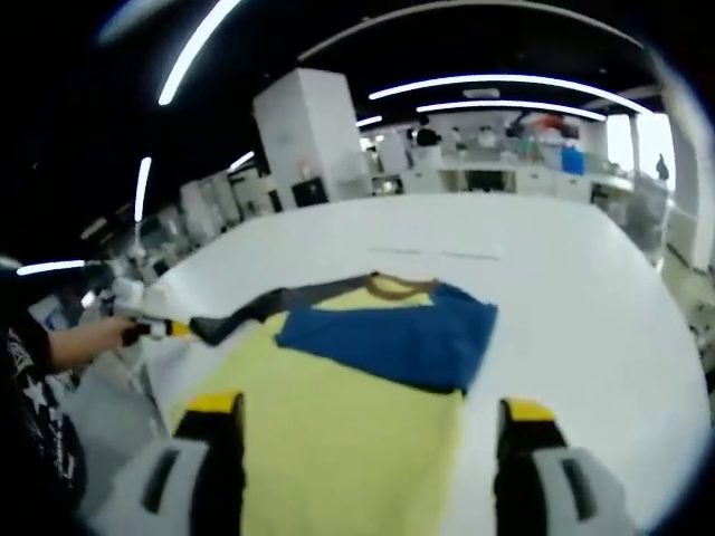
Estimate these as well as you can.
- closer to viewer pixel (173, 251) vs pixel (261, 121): Pixel (261, 121).
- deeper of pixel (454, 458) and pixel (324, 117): Pixel (324, 117).
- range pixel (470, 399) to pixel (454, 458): 0.07 metres.
